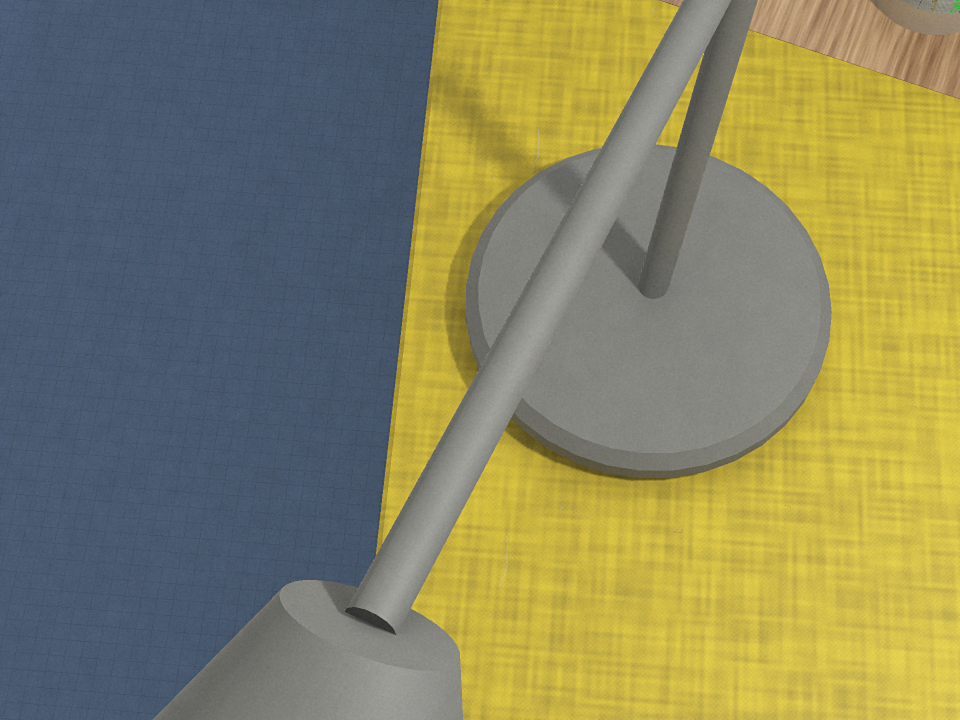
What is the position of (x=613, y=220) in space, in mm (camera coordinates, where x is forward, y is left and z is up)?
(389, -33, 35)

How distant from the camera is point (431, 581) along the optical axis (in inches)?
22.60

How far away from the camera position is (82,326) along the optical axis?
4.522 feet

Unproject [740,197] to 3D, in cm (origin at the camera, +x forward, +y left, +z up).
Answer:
(62.0, -10.3, 6.5)

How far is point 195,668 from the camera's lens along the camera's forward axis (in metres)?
1.251

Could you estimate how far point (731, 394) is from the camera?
58.5 centimetres

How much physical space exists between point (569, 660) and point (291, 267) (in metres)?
0.884

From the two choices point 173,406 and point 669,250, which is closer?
point 669,250

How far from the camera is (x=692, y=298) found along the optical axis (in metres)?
0.601

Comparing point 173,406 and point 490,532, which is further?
point 173,406

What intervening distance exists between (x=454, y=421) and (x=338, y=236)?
1078 millimetres

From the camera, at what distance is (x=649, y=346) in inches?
23.35

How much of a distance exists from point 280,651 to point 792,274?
1.143ft

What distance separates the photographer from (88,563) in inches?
50.71

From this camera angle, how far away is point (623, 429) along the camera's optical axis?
1.900 ft

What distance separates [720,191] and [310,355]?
2.577 ft

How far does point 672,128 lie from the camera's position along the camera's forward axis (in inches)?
25.77

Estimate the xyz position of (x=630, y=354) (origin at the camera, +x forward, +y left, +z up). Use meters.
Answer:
(0.592, -0.057, 0.002)

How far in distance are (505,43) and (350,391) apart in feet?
2.321

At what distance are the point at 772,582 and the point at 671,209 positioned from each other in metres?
0.142
